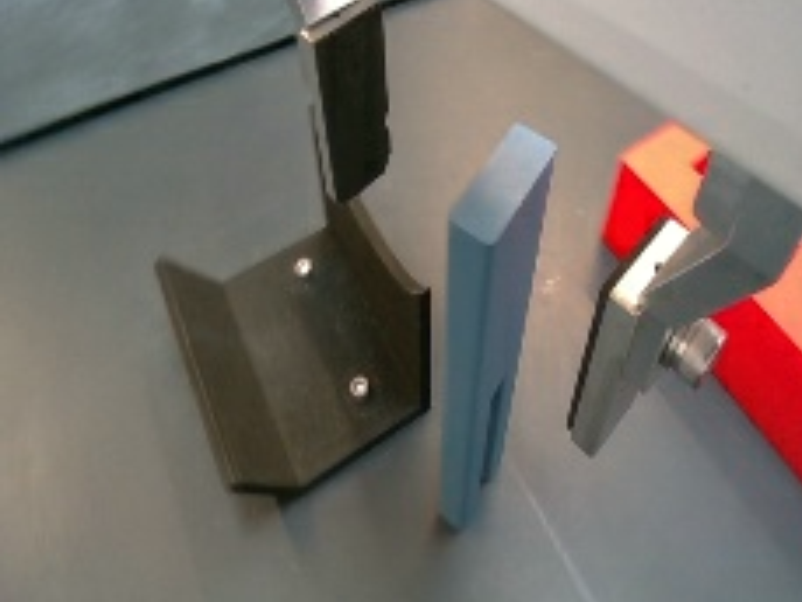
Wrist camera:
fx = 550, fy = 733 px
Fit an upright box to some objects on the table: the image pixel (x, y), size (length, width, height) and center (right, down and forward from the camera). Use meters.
1. blue rectangular block: [495, 229]; [0.041, 0.018, 0.150]; [0.033, 0.033, 0.216] m
2. black metal bracket: [313, 355]; [0.118, 0.104, 0.062]; [-0.059, 0.020, 0.292] m

